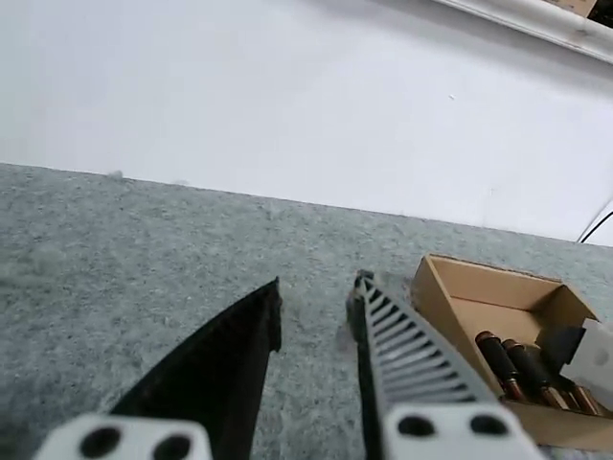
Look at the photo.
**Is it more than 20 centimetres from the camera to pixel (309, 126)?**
Yes

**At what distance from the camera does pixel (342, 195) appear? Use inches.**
Its depth is about 20.2 inches.

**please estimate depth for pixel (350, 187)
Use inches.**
I'd say 20.0 inches.

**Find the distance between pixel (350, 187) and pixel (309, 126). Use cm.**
Around 9.3 centimetres, point to point.

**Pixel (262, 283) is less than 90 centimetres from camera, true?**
Yes

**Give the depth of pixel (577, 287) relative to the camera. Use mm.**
510 millimetres, roughly.

